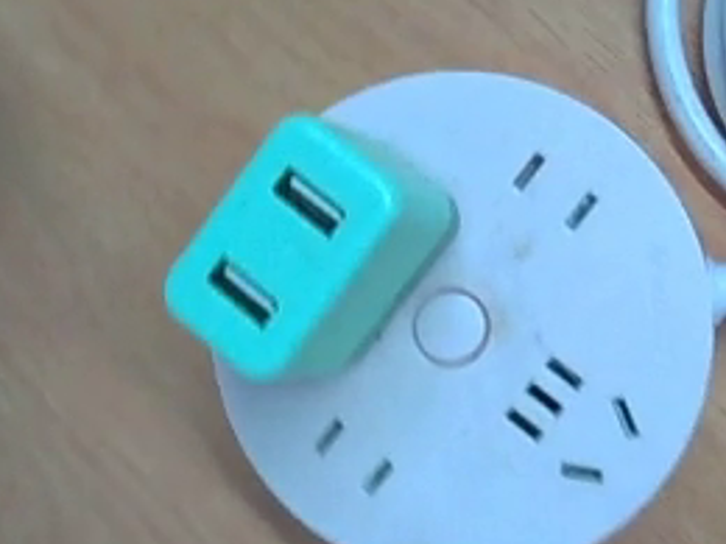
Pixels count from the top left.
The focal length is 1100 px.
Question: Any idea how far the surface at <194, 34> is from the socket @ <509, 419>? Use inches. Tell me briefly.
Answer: Around 4.6 inches, point to point.

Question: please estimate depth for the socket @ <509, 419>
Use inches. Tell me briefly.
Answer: 8.3 inches.

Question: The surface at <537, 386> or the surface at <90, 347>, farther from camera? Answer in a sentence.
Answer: The surface at <90, 347> is farther.

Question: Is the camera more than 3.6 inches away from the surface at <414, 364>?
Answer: Yep

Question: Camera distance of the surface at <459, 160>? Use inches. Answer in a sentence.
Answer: The camera is 8.3 inches from the surface at <459, 160>.

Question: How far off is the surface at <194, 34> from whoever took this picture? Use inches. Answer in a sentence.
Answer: It's about 10.2 inches away.

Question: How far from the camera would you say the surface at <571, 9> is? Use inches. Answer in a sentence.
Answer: The camera is 9.2 inches from the surface at <571, 9>.

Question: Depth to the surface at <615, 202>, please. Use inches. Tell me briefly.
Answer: Approximately 8.0 inches.

